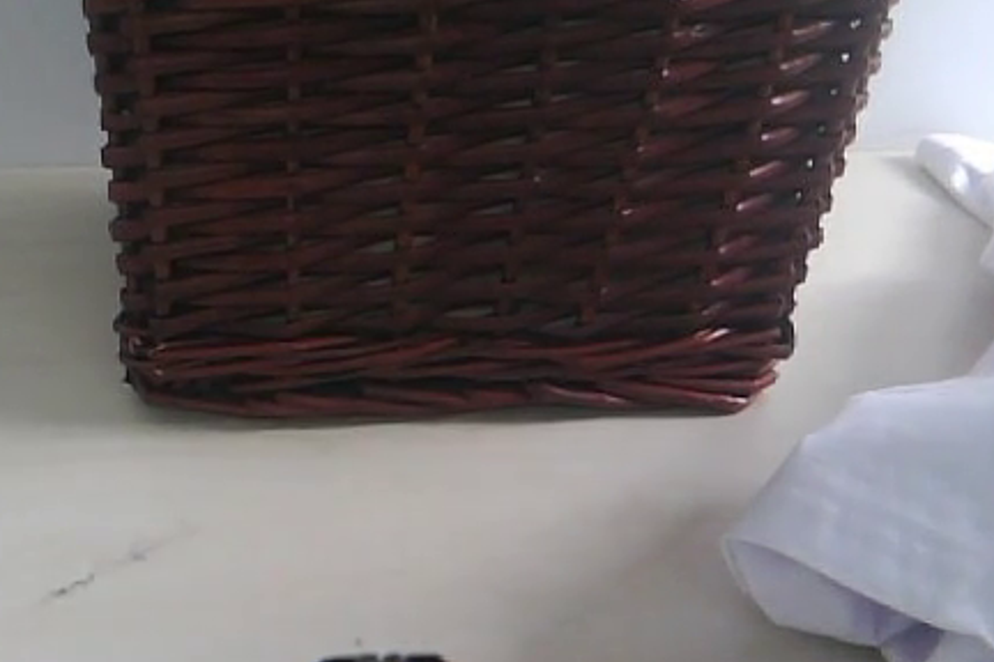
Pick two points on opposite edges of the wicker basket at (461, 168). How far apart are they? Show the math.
Actual size ≈ 27.5 cm
Edges: (109, 179), (838, 179)
Size in pixels = 838 - 109 = 729 px
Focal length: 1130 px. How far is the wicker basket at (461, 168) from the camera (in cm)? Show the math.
Distance = focal length · actual size / size in pixels = 1130 · 27.5 / 729 = 42.6 cm
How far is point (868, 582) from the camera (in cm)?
32.7
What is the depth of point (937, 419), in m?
0.323
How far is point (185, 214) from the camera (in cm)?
40.2
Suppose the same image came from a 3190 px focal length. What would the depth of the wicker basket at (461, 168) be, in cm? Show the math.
Distance = focal length · actual size / size in pixels = 3190 · 27.5 / 729 = 120.3 cm
